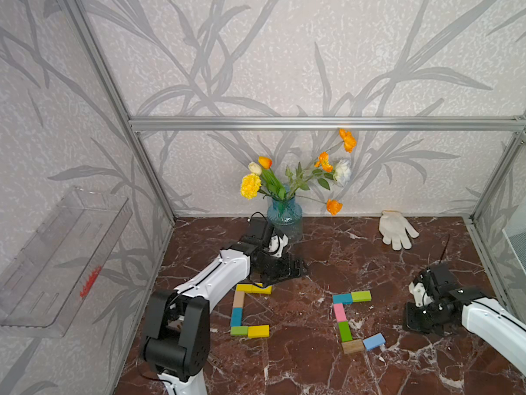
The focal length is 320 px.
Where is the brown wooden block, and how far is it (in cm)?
(354, 346), 89.5 cm
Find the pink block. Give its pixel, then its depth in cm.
(340, 314), 96.3 cm
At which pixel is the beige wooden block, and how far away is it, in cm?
(238, 302), 99.2 cm
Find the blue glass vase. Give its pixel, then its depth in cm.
(284, 217), 106.7 cm
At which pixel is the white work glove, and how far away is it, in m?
(393, 227), 1.196 m
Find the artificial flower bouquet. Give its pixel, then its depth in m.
(263, 180), 1.021 m
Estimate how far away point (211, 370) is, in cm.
86.9
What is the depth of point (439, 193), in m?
1.214
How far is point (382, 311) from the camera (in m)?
0.979
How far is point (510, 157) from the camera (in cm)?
103.9
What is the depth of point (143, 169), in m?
1.062
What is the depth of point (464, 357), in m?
0.891
